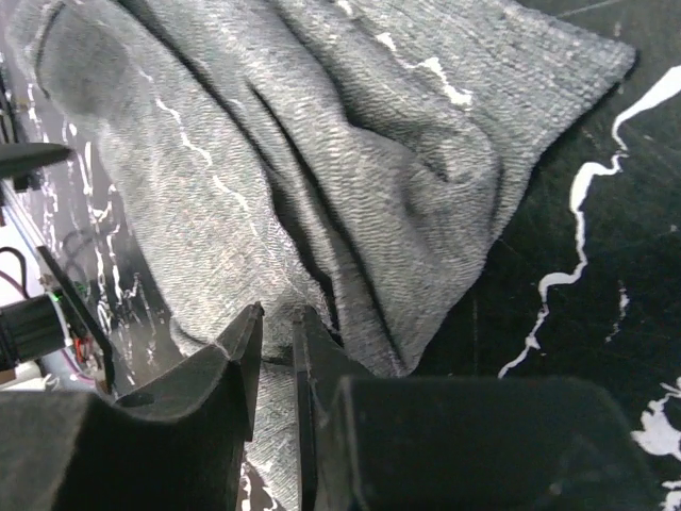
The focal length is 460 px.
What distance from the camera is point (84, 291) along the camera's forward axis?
0.41m

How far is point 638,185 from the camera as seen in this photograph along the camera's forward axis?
89 mm

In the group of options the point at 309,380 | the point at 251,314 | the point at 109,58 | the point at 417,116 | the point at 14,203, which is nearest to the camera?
the point at 309,380

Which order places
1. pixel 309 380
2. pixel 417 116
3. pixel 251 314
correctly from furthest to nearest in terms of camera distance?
pixel 251 314, pixel 417 116, pixel 309 380

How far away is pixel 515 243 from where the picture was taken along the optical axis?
0.358 ft

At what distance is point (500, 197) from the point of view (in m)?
0.11

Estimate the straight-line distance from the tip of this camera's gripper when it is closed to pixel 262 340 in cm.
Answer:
1.0

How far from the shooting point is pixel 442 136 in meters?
0.11

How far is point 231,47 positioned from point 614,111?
4.18 inches

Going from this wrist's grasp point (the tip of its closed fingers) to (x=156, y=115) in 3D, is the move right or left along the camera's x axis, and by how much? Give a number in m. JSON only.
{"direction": "left", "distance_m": 0.054}

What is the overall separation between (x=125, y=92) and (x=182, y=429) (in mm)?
196

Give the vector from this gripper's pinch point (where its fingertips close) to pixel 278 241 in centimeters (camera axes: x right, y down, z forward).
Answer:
(0.1, -2.4, 0.2)

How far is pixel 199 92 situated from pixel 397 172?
0.09 m

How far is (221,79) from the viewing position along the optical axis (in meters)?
0.16

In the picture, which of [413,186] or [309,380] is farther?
[413,186]

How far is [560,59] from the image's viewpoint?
0.09m

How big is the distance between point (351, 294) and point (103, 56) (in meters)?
0.17

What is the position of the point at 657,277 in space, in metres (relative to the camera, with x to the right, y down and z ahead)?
(0.059, 0.004, 0.092)

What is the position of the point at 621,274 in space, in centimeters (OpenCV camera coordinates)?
(5.5, 0.4, 9.5)

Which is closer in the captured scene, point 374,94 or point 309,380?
point 309,380

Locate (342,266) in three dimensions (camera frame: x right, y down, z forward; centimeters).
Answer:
(0.0, 0.3, 13.5)

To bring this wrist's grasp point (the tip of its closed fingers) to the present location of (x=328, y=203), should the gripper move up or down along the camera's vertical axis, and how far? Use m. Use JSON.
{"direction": "up", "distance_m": 0.034}

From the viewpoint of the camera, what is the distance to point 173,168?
178mm

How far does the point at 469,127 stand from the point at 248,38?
0.07m

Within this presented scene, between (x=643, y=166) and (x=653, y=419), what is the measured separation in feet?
0.17

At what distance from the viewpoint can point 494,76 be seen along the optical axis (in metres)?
0.10
